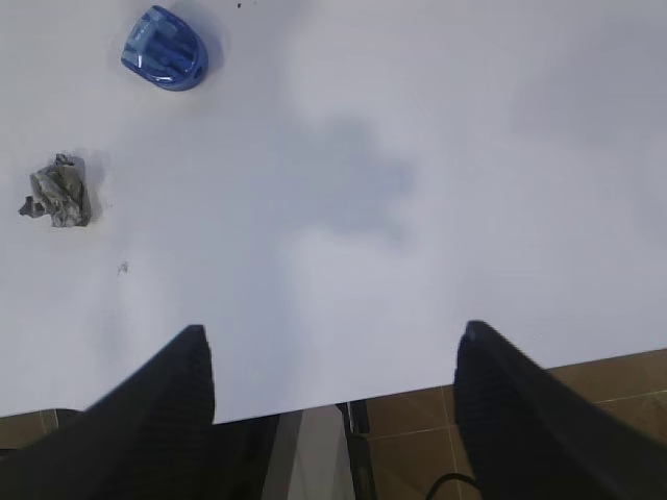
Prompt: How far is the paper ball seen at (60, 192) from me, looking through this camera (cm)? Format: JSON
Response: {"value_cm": 26.9}

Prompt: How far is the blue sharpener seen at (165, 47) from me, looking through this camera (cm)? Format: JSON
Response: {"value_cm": 26.6}

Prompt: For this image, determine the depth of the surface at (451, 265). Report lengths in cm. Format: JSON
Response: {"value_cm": 28.3}

